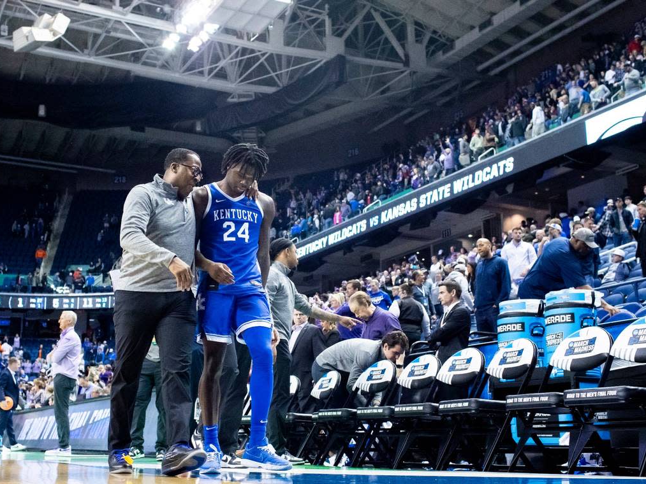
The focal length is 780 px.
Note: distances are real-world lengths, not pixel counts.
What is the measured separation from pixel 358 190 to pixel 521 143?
364 inches

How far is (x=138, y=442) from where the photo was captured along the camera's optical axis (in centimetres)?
718

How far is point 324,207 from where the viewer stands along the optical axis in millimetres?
26469

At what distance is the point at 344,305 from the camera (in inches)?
337

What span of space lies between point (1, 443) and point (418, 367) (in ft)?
33.3

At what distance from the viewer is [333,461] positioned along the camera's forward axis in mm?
7332

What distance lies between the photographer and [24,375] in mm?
25841

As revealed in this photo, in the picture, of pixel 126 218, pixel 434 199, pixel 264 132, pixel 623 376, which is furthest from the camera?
pixel 264 132

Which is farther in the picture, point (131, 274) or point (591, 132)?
point (591, 132)

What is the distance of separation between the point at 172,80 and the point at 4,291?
38.8 feet

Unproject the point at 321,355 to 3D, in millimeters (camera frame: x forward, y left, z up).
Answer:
(7020, 11, -1022)

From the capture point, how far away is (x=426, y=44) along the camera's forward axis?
24.4m

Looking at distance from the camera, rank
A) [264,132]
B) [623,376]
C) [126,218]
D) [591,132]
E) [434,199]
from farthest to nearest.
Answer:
[264,132], [434,199], [591,132], [623,376], [126,218]

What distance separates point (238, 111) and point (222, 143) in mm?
5016

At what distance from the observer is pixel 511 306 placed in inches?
221

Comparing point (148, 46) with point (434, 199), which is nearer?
point (434, 199)

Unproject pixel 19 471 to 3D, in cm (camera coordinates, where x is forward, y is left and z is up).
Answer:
(355, 138, -105)

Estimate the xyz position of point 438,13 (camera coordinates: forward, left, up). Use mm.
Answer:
(21975, -3264, 6482)

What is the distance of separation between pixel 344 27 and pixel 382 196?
17.3ft

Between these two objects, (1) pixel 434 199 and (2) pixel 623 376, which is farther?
(1) pixel 434 199

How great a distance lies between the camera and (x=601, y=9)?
2048 cm

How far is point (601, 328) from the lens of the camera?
4.63 meters

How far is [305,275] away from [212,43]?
916cm
